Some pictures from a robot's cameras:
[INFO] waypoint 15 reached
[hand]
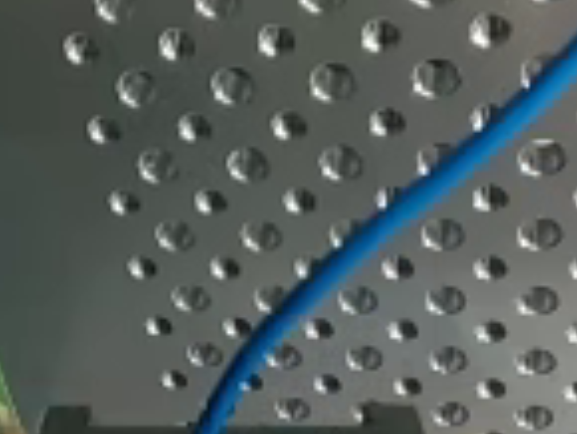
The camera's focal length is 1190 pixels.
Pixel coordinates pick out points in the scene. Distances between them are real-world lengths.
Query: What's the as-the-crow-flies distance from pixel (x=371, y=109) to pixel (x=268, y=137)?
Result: Around 2.3 centimetres, point to point.
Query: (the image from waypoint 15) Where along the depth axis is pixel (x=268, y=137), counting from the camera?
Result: Its depth is about 25.3 centimetres.
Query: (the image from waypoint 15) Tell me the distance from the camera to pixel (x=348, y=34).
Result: Roughly 23.4 centimetres.
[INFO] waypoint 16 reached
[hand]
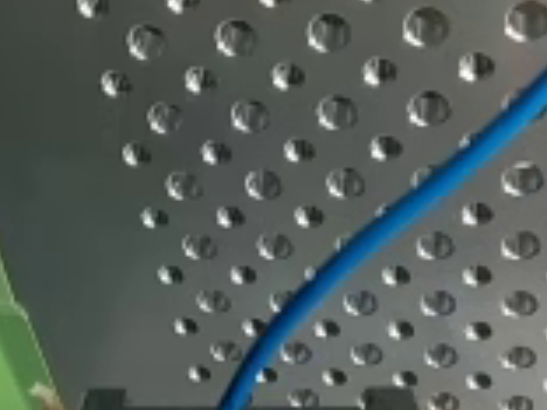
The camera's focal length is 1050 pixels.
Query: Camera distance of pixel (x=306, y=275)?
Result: 27.7 centimetres, roughly.
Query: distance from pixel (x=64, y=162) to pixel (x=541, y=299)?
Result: My estimate is 12.5 centimetres.
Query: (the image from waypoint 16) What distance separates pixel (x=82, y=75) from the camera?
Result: Estimated at 24.6 centimetres.
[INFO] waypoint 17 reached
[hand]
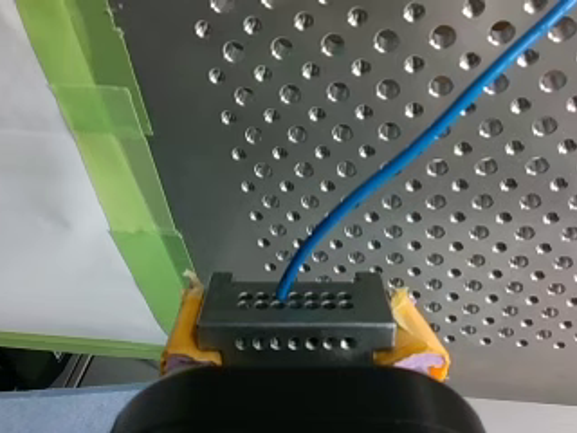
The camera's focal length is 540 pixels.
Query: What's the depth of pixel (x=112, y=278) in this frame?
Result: Looks like 35.2 centimetres.
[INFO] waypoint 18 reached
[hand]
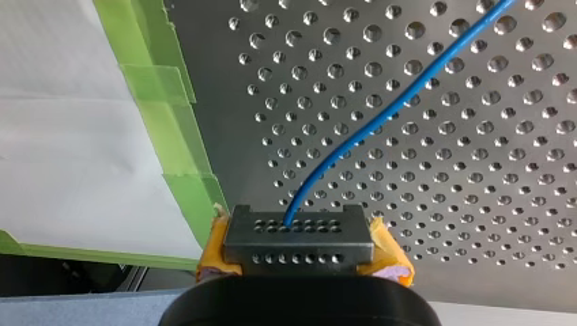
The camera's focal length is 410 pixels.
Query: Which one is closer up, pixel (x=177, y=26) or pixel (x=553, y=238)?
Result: Looks like pixel (x=177, y=26).
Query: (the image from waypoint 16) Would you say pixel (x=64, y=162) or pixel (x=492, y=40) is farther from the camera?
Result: My answer is pixel (x=64, y=162).
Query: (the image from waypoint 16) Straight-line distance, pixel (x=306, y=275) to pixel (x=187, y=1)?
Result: My estimate is 8.2 centimetres.
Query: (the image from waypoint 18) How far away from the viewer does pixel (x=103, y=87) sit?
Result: Maybe 26.9 centimetres.
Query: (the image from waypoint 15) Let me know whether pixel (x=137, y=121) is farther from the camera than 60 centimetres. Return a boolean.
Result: False
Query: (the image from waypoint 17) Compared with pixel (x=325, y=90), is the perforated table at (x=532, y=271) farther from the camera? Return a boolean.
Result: True
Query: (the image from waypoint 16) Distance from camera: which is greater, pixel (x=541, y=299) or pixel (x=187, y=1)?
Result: Pixel (x=541, y=299) is further away.
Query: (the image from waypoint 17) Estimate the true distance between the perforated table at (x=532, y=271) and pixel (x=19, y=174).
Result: My estimate is 27.8 centimetres.
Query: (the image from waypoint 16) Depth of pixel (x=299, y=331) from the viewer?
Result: Estimated at 29.1 centimetres.
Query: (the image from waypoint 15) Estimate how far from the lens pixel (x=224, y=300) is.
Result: Depth: 28.7 centimetres.
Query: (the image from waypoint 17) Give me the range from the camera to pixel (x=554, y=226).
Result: The depth is 25.5 centimetres.
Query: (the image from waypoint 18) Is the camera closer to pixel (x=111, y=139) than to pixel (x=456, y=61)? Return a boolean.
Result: False
